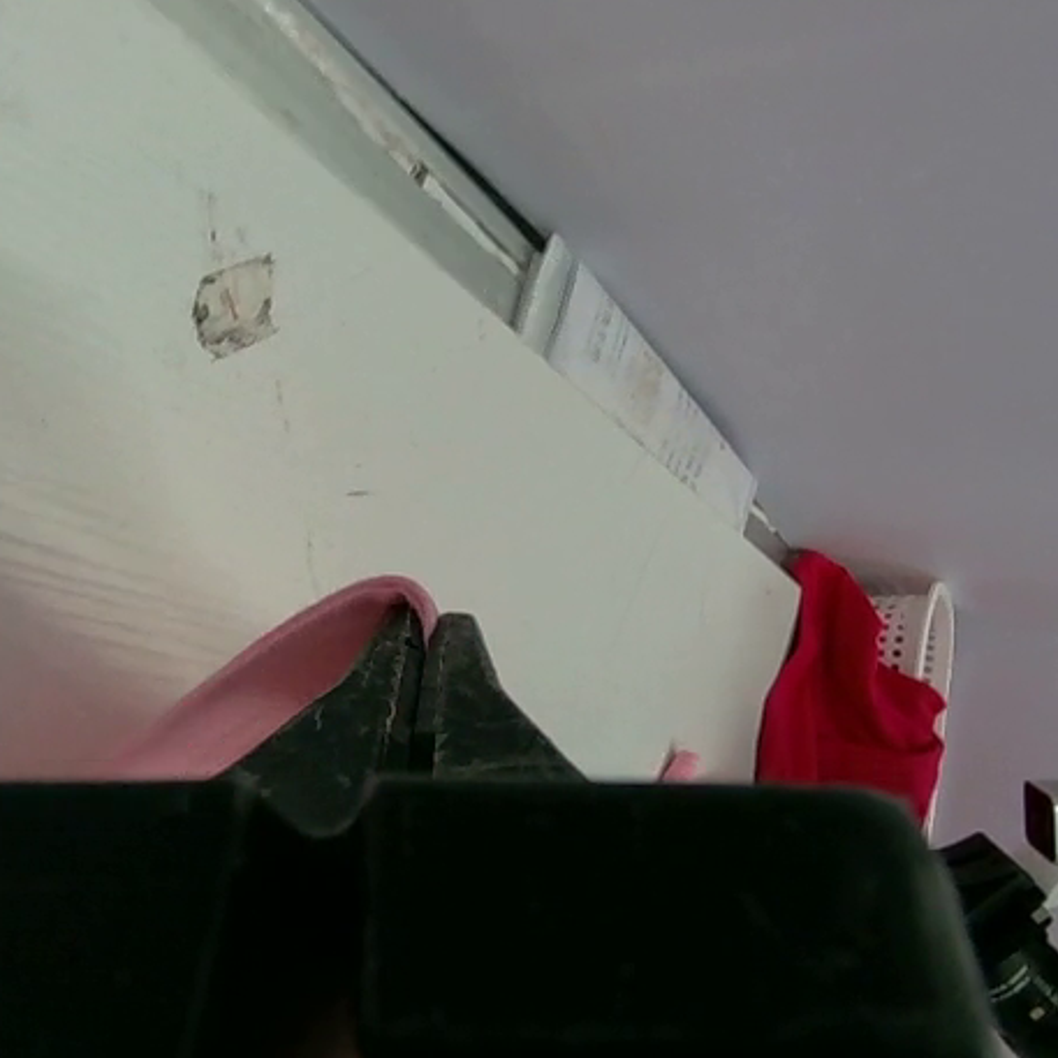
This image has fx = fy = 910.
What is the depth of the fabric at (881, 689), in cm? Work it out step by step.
Real size ≈ 12.9 cm
Opposite edges: (782, 670), (943, 701)
Size in the image = √((943 − 782)² + (701 − 670)²) = 164 px
Distance = focal length × real size / size in the image = 910 × 12.9 / 164 = 71.6 cm
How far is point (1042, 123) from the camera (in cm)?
25.3
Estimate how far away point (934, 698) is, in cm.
69.4
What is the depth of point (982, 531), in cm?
63.5
